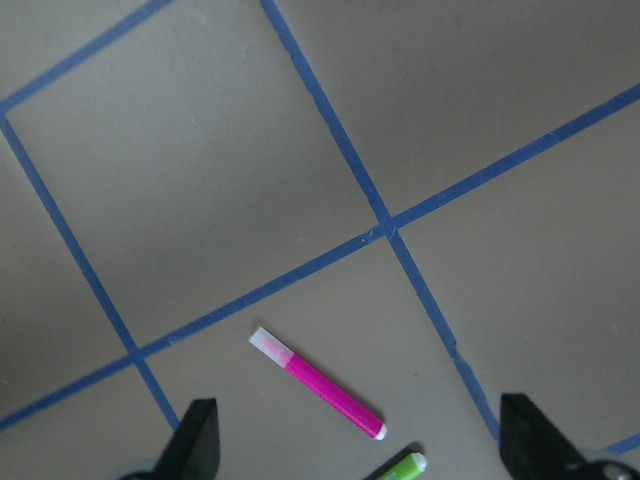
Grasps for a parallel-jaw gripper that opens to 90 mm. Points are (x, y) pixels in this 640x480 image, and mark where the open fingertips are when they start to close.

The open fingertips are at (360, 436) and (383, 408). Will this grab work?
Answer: Yes

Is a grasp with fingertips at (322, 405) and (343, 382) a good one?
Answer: Yes

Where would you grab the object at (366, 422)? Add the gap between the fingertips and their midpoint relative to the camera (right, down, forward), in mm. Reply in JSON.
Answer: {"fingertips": [[322, 422], [361, 376]], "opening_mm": 52, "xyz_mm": [16, 130, 379]}

